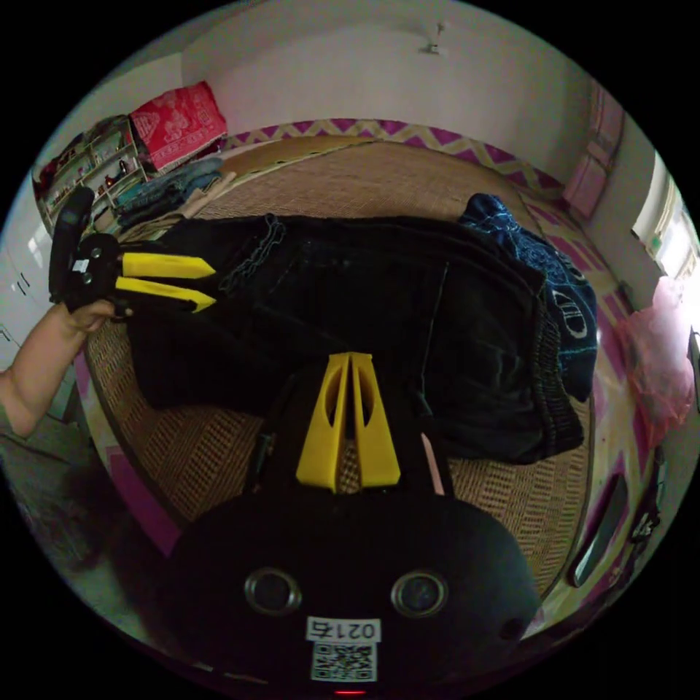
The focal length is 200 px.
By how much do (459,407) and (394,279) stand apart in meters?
0.179

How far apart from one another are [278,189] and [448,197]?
0.577 meters

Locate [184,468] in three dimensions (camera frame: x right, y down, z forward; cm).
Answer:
(-21.2, 14.3, 18.8)

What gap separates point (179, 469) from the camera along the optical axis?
18.6cm

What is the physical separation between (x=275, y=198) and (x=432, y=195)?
502 mm

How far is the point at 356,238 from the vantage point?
300mm

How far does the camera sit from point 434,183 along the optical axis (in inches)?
24.23

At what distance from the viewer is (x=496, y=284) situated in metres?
0.232

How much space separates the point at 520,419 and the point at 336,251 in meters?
0.332

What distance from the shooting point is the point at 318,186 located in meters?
0.537

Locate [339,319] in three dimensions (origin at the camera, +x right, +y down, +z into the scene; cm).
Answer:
(-1.3, -4.4, 24.9)

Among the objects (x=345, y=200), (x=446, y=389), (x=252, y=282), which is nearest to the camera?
(x=446, y=389)

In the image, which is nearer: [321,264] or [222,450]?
[222,450]

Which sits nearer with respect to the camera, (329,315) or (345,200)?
(329,315)

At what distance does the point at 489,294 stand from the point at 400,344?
14.5cm

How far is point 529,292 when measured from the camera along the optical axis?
21.7 cm

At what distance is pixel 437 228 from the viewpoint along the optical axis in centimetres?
27.6

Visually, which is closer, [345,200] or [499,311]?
[499,311]

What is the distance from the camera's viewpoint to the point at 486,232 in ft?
0.933

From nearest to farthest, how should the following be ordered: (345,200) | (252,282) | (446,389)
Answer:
(446,389) < (252,282) < (345,200)

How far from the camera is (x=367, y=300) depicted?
25.7 centimetres

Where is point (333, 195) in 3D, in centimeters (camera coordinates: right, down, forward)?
(-4.9, -46.9, 49.8)

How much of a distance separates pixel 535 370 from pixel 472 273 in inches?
5.99
